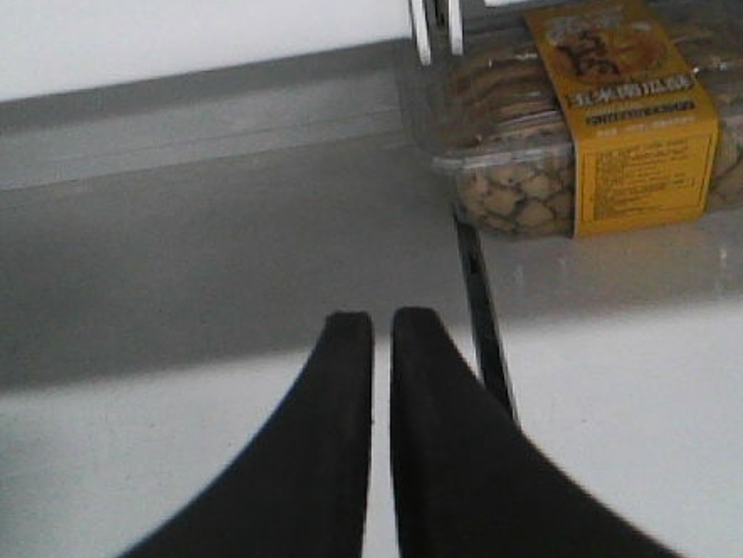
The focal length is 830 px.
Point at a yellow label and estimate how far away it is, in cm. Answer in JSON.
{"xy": [639, 115], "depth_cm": 43.5}
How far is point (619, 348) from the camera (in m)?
0.430
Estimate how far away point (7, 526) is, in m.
0.416
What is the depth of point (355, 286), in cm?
50.4
